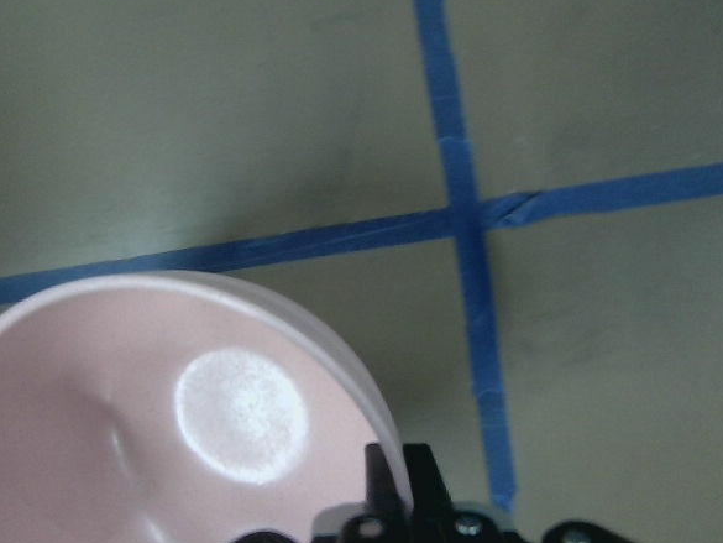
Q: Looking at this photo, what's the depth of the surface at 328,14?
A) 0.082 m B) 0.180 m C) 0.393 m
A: B)
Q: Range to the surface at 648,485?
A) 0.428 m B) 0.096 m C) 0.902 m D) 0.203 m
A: D)
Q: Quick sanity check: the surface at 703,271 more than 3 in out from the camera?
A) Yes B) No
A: A)
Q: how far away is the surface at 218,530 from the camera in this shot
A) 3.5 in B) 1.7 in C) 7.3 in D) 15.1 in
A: C)
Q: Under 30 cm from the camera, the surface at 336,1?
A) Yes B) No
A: A)
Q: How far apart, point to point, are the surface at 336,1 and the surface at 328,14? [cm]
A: 0.5 cm
